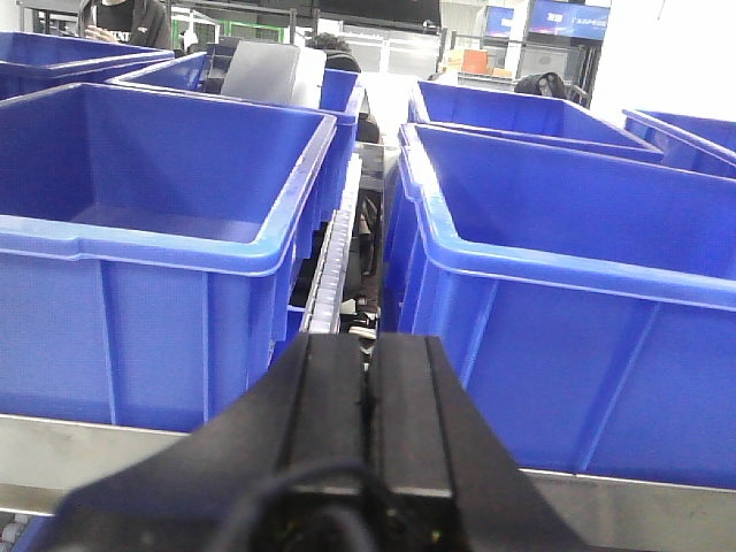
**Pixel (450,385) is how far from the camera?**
In camera coordinates, pixel (450,385) has a depth of 3.9 inches.

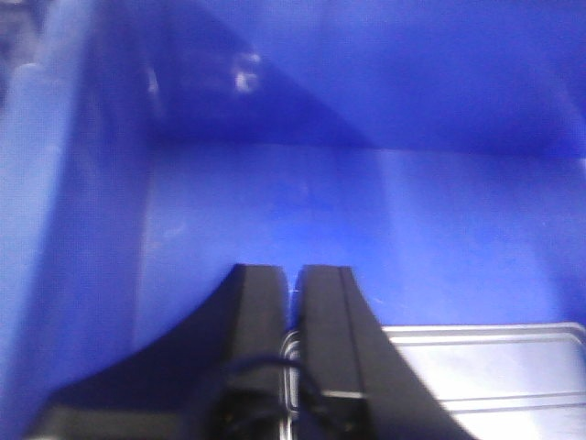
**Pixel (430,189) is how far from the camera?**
In camera coordinates, pixel (430,189) has a depth of 15.7 inches.

